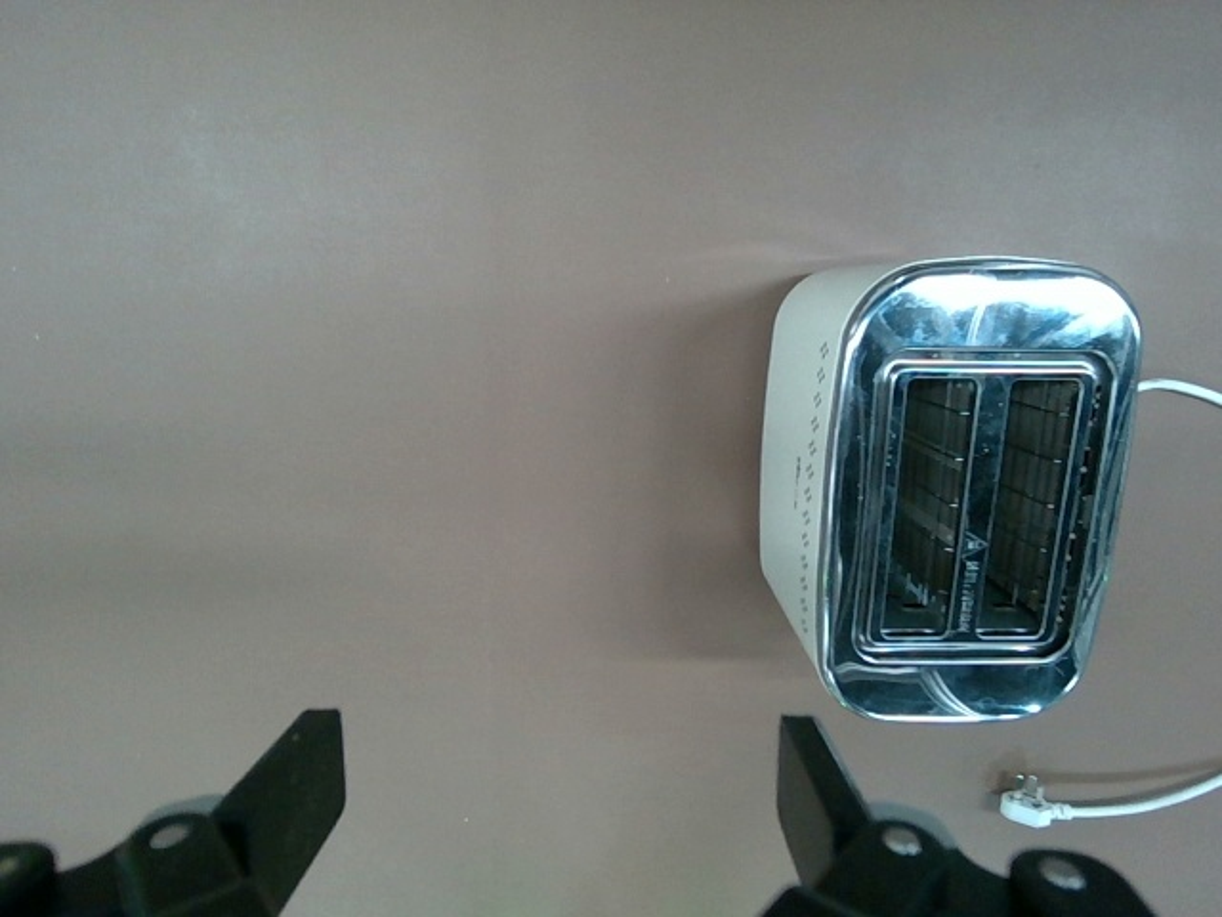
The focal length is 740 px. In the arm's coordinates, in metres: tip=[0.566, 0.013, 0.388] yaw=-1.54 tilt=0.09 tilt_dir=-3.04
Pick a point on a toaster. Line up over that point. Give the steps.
Toaster: at (948, 405)
Going straight down, the gripper lands at: (591, 434)
Error right in the image ≈ 0.188 m
Error up in the image ≈ 0.039 m
Image right, in the arm's axes = (cos(yaw), sin(yaw)) = (cos(-1.54), sin(-1.54)) = (0.031, -1.000)
Image up, in the arm's axes = (-sin(yaw), cos(yaw)) = (1.000, 0.031)
Move = error right × image right + error up × image up = 0.188 × (0.031, -1.000) + 0.039 × (1.000, 0.031) = (0.045, -0.187) m
New position = tip + move = (0.566, 0.013) + (0.045, -0.187) = (0.611, -0.174) m
Length of the move = √(0.045² + (-0.187)²) = 0.192 m
Lined up before the move (within 0.02 m)? 0.192 ≥ 0.02, so no
